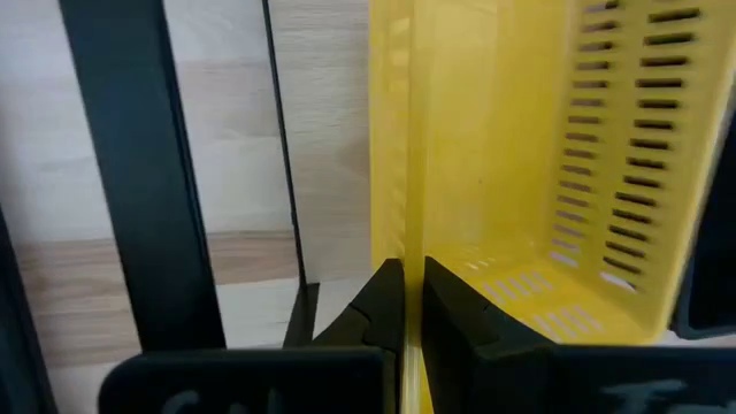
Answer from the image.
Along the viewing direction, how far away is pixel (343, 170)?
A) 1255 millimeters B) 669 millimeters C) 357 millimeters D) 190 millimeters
D
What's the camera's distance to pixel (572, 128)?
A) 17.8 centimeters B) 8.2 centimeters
A
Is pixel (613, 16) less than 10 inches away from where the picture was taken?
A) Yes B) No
A
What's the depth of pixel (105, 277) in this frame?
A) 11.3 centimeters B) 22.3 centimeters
B
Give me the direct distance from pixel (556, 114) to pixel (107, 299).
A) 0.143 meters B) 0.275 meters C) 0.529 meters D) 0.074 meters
B
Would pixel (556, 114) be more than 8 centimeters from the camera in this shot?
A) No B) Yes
B
